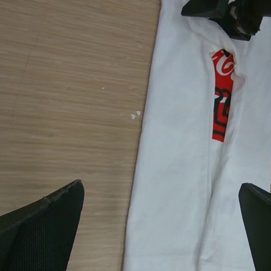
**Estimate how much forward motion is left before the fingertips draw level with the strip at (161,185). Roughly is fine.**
14 cm

